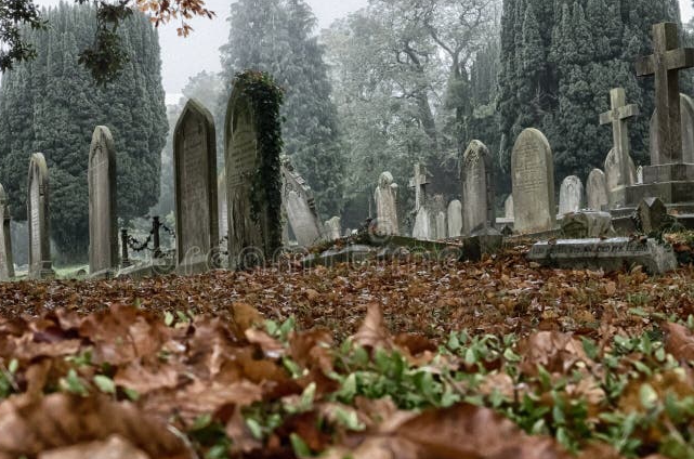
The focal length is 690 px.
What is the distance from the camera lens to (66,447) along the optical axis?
0.85 m

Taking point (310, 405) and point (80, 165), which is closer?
point (310, 405)

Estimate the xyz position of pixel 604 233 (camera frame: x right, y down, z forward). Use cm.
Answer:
(361, 6, 994)

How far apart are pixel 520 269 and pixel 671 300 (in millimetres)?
2717

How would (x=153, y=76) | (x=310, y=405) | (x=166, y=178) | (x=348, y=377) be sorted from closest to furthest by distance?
(x=310, y=405) < (x=348, y=377) < (x=153, y=76) < (x=166, y=178)

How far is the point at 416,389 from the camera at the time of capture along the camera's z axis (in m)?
1.36

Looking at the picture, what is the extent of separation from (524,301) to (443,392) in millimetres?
4400

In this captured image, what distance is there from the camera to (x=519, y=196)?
652 inches

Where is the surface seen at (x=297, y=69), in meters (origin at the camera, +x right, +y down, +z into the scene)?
(-3.11, -9.93, 43.33)

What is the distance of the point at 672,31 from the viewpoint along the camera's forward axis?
11980 millimetres

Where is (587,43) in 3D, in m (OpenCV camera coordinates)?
(10.29, -7.96, 30.50)

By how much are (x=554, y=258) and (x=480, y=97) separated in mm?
32860

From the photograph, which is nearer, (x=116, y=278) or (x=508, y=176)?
(x=116, y=278)

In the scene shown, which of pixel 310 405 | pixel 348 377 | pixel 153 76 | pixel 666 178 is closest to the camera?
pixel 310 405

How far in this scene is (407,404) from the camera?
129 centimetres

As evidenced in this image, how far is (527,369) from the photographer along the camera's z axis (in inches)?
66.1

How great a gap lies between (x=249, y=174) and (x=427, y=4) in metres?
35.7

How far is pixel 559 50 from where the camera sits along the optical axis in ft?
101

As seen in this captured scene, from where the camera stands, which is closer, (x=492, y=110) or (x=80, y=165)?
(x=80, y=165)

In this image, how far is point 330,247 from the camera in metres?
10.7

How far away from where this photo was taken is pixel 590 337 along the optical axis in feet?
11.2

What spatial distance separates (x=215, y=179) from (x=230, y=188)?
0.53 metres

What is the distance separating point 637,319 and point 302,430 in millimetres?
3923
